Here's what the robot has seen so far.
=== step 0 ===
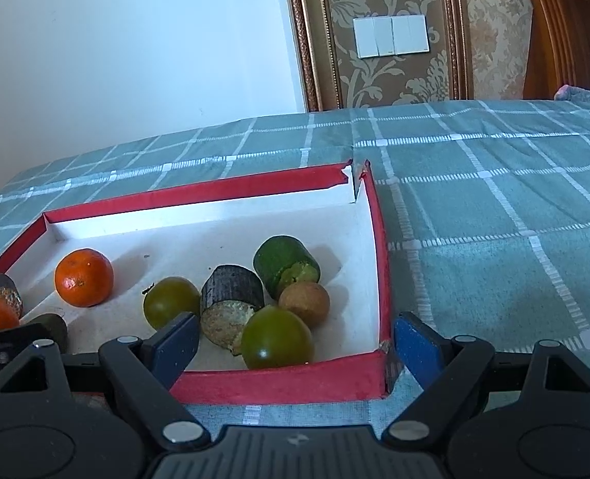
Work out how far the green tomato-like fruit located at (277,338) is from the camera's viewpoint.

16.4 cm

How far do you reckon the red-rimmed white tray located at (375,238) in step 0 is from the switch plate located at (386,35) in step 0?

68.6 cm

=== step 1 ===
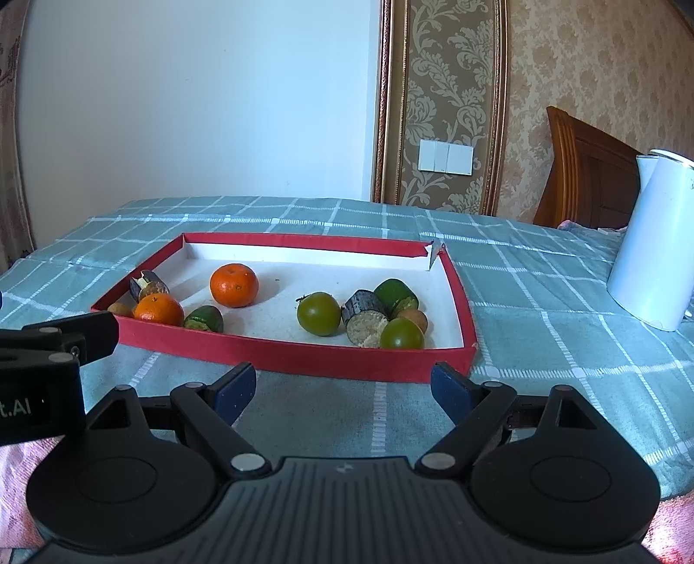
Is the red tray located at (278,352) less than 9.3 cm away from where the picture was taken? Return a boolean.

false

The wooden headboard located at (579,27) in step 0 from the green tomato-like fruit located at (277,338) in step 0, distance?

111.8 cm

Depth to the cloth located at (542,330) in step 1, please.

27.8 cm

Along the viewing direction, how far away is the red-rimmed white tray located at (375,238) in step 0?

21.9 cm

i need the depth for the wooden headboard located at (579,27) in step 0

70.0 cm

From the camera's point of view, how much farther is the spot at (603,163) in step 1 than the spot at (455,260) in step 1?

45.5 cm

